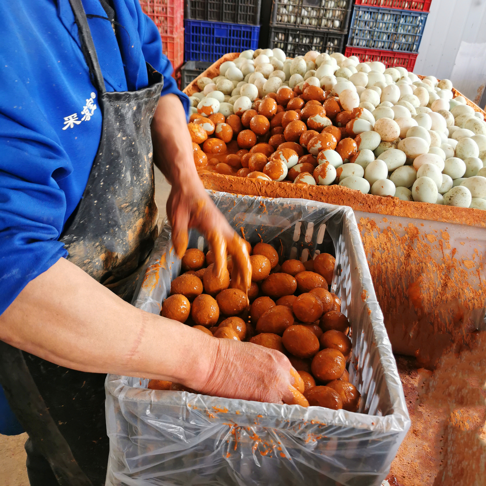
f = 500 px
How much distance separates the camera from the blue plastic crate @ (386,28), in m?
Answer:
About 3.30 m
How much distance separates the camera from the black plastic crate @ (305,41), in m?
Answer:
About 3.47 m
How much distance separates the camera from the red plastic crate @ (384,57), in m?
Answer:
About 3.39 m
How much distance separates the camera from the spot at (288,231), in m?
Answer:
About 1.75 m
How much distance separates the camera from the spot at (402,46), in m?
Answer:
About 3.36 m
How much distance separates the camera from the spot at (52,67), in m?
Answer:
About 1.22 m
